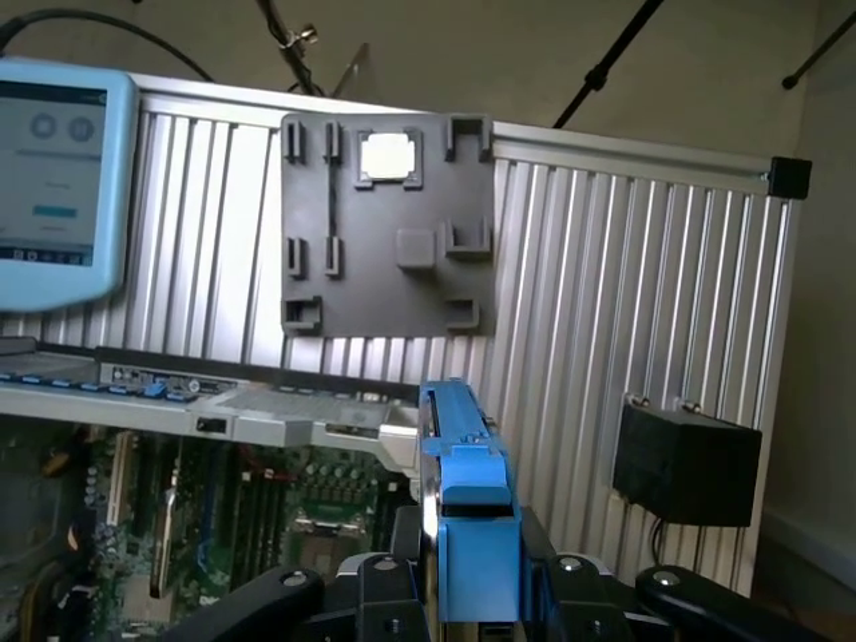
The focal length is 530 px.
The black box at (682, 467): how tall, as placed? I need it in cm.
Its top is 10.4cm up.
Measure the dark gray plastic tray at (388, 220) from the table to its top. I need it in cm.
It's 14.4cm tall.
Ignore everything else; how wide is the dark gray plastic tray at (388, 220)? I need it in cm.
My estimate is 20.1cm.
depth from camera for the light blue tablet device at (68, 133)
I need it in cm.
48.0cm or so.
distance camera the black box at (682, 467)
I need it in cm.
42.6cm or so.
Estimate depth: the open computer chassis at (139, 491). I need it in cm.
About 49.8cm.
